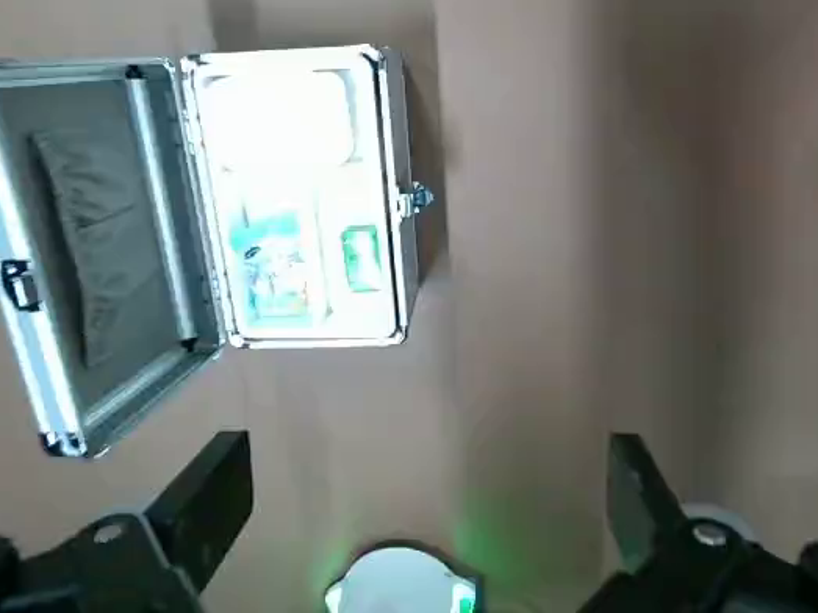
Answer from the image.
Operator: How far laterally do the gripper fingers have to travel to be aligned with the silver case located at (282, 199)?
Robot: 0.156 m left.
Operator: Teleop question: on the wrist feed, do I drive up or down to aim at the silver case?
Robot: Up.
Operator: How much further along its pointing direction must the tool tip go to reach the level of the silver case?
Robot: Approx. 0.373 m.
